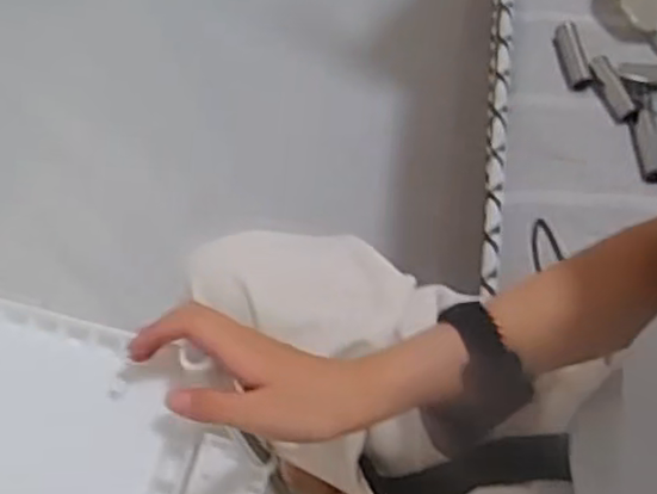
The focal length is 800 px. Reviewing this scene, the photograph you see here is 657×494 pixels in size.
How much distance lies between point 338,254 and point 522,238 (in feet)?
0.605

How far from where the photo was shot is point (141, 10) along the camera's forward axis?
1.553m

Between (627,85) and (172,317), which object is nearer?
(172,317)

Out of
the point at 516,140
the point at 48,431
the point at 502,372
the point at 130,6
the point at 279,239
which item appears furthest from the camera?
the point at 130,6

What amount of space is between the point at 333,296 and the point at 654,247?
0.285 metres

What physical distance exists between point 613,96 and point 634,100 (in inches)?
0.84

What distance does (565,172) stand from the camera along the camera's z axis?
805 millimetres

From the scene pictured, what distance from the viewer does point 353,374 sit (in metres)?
0.441

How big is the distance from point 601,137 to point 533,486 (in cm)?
42.9

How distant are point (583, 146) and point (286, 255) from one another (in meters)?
0.333

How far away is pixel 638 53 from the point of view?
0.867 meters

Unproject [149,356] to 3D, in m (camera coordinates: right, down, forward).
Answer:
(-0.104, 0.063, 0.460)

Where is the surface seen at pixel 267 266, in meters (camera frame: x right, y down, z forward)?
(-0.054, 0.017, 0.705)

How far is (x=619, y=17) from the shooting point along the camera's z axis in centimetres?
88.3

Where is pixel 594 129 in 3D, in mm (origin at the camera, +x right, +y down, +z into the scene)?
(273, -121, 827)

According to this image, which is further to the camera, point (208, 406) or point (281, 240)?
point (281, 240)

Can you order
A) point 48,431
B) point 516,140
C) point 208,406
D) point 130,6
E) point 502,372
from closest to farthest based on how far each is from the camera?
point 208,406, point 502,372, point 48,431, point 516,140, point 130,6

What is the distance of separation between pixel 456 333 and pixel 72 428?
331 millimetres

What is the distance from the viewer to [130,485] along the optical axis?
62.8 centimetres

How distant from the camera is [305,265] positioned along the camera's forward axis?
2.324 ft

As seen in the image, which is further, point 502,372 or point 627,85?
point 627,85

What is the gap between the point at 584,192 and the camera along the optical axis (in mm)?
791

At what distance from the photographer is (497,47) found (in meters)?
0.900
